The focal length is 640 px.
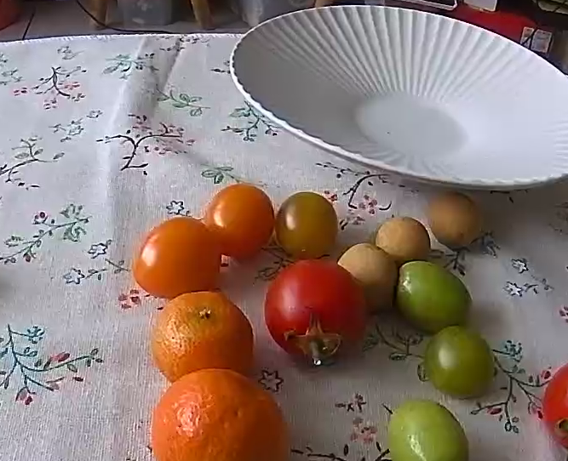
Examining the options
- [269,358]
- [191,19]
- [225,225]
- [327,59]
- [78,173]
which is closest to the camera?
[269,358]

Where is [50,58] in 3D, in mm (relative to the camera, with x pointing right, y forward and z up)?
(-162, 428, 131)

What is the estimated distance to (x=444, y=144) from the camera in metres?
0.356

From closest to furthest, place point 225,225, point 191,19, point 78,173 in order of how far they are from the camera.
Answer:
point 225,225, point 78,173, point 191,19

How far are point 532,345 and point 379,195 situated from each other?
0.354ft

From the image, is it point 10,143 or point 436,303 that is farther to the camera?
point 10,143

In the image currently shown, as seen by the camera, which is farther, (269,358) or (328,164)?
(328,164)

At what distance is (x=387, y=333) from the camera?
0.255m

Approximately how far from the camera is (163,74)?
1.329 feet

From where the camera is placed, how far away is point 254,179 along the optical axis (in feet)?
1.063

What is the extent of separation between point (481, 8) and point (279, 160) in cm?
105.0

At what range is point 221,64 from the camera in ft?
1.398

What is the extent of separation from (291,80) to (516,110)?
0.446 feet

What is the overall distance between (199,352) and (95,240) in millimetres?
99

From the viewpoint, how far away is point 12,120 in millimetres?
362

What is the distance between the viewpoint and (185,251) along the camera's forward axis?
0.250 meters

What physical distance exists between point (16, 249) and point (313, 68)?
0.676 feet

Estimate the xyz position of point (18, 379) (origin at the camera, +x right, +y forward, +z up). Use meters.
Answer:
(-0.101, 0.221, -0.055)

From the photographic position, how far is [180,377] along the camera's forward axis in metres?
0.211

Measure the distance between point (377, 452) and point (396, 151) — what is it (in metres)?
0.178

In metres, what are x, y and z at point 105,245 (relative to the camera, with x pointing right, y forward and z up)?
(-0.080, 0.280, -0.006)

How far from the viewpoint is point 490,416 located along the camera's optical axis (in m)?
0.226

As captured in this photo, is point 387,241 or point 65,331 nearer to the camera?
point 65,331
